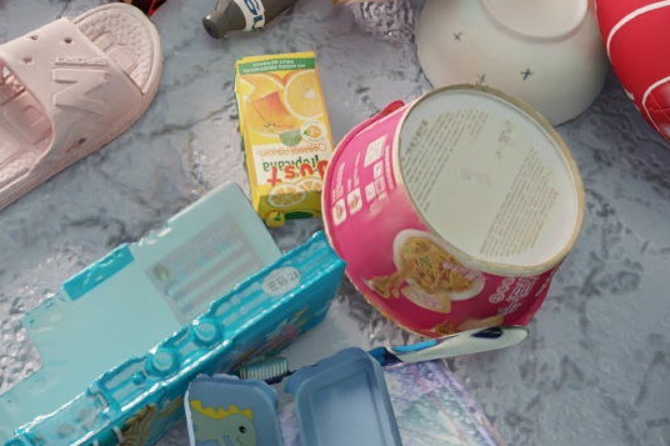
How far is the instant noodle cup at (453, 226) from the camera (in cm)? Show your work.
Edge pixels: (322, 206), (586, 206)
Actual size ≈ 17.5 cm
Apparent size = 586 - 322 = 264 px
Focal length ≈ 1150 px
Depth = focal length * actual size / apparent size = 1150 * 17.5 / 264 = 76.2 cm
